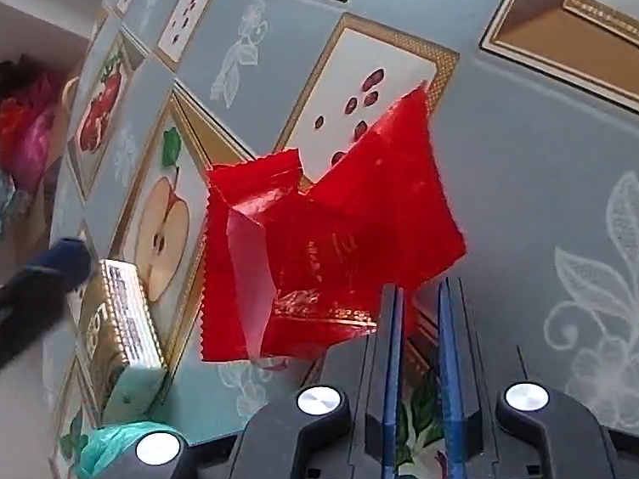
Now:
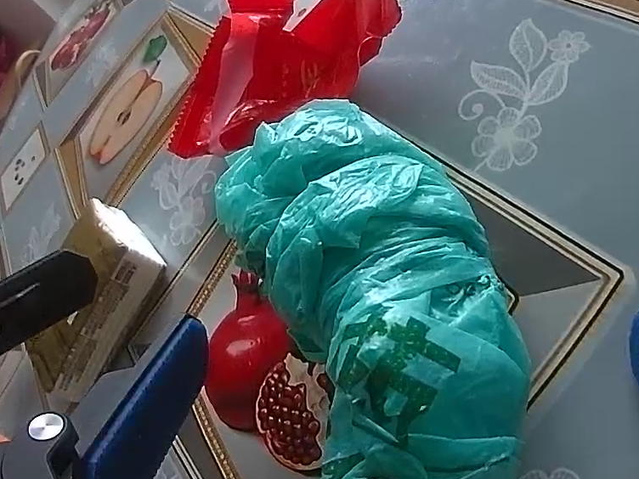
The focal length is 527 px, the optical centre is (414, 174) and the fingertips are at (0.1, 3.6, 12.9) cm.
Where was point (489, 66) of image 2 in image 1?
[582, 260]
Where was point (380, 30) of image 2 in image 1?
[424, 231]
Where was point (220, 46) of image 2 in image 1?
[222, 223]
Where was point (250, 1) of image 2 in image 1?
[242, 177]
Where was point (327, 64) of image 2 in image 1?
[366, 235]
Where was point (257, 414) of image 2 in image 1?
out of view
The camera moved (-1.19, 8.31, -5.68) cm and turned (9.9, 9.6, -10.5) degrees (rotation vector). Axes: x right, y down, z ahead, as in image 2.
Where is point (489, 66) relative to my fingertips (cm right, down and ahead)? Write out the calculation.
In image 1: (582, 260)
Lens distortion: small
Without the rotation = (582, 260) rotated by (-9.9, -9.6, 10.5) degrees = (468, 374)
Shift in y = 374 − 66 = 308 px
Pixels from centre = 374 − 174 = 200 px
Depth = (focal length × move down − pixels from centre × move ahead) / shift = (527 × 8.31 − 200 × (-5.68)) / 308 = (4379.37 − (-1136)) / 308 = 5515.37 / 308 = 17.9 cm
Right of the camera = (x − centre x) × depth / focal length = (489 − 414) × 17.9 / 527 = 2.5 cm
Down from the camera = (y − centre y) × depth / focal length = (66 − 174) × 17.9 / 527 = -3.7 cm
Offset = (right, down, depth) − fingertips = (2.5, -3.7, 17.9) − (0.1, 3.6, 12.9) = (2.4, -7.3, 5.0) cm
Between the fingers? no
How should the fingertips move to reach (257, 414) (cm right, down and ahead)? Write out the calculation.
In image 1: out of view, so can't triangulate
Depth by eye ≈ 14.5 cm
Right of the camera ≈ -4.8 cm
Down from the camera ≈ 7.4 cm
Offset = (right, down, depth) − fingertips = (-4.8, 7.4, 14.5) − (0.1, 3.6, 12.9) = (-4.9, 3.8, 1.6) cm
Between the fingers? no
